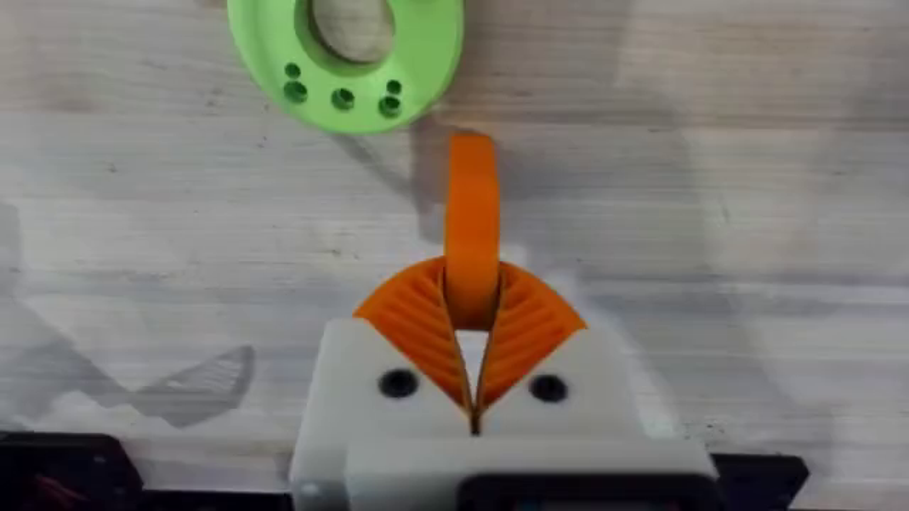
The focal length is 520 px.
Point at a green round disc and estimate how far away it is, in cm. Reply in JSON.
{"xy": [343, 94], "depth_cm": 21.8}
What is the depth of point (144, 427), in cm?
36.9
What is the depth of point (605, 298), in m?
0.294
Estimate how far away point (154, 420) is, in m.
0.365
